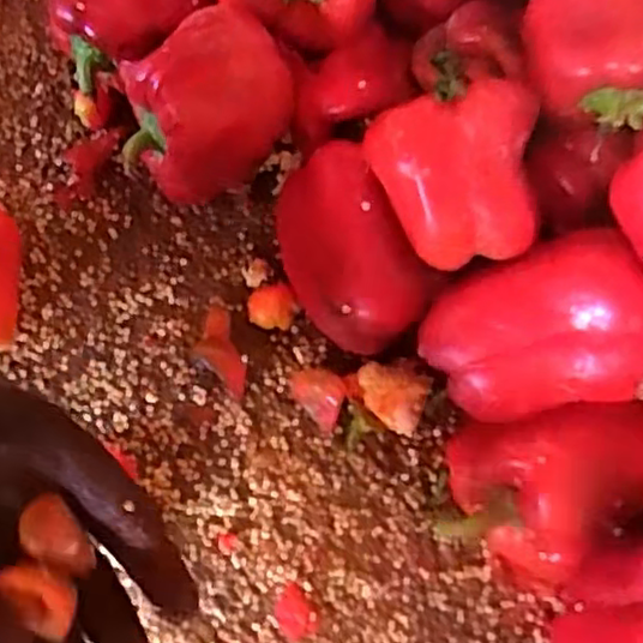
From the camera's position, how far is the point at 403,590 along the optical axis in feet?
1.535

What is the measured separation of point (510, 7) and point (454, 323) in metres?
0.217

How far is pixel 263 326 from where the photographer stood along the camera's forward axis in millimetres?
487

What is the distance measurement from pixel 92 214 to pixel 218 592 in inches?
9.60

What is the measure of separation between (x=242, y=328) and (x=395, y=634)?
0.634 feet

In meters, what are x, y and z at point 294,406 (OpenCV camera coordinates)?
(-0.020, 0.051, 0.487)

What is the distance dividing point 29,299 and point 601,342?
0.319 metres

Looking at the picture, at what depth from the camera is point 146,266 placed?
49.1 centimetres

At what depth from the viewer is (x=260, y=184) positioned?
20.48 inches

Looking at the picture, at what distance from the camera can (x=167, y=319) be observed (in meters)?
0.486

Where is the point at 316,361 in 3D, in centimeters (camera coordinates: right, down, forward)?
(-0.7, 2.4, 49.4)

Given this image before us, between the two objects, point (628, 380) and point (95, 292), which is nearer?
point (628, 380)

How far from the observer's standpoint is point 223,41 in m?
0.435

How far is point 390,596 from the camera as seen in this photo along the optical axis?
0.467 metres

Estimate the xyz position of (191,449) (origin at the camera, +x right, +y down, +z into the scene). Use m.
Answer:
(-0.080, 0.076, 0.470)

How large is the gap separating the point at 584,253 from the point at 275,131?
174mm

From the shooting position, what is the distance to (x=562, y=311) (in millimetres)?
405

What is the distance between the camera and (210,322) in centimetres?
48.8

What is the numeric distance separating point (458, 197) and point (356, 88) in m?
0.108
